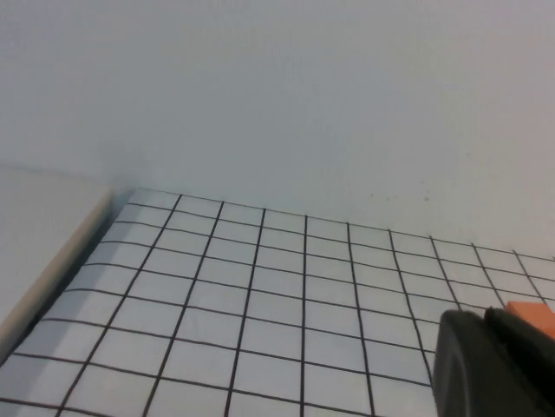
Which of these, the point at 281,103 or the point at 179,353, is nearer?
the point at 179,353

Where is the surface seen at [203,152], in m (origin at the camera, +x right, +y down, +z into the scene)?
(-0.083, -0.067, 0.575)

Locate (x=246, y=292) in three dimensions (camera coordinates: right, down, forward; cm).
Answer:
(-2.8, 6.7, 45.1)

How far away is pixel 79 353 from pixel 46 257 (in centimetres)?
12.5

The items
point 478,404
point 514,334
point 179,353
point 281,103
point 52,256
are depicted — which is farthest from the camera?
point 281,103

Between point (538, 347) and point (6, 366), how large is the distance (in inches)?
13.02

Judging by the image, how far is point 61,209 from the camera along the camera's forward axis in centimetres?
52.4

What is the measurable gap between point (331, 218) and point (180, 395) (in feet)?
1.05

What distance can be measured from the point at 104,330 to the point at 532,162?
0.46 m

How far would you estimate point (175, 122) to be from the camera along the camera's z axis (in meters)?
0.56

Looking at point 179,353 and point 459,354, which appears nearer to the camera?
point 459,354

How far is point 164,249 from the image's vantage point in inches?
19.29

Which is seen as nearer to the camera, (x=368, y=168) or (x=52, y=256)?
(x=52, y=256)

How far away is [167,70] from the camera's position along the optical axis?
0.53 m

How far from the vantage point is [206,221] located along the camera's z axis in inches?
21.75

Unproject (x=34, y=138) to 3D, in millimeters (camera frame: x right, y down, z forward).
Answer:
(-264, -81, 572)

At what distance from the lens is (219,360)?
37.1cm

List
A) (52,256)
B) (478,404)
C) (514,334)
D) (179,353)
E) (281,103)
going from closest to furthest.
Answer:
(478,404)
(514,334)
(179,353)
(52,256)
(281,103)

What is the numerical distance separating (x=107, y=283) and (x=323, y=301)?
18.1cm

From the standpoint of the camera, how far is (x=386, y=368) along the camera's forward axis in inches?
15.54

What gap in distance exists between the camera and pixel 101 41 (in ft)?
1.70

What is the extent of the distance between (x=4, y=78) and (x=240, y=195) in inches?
10.57

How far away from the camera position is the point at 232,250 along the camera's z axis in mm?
510
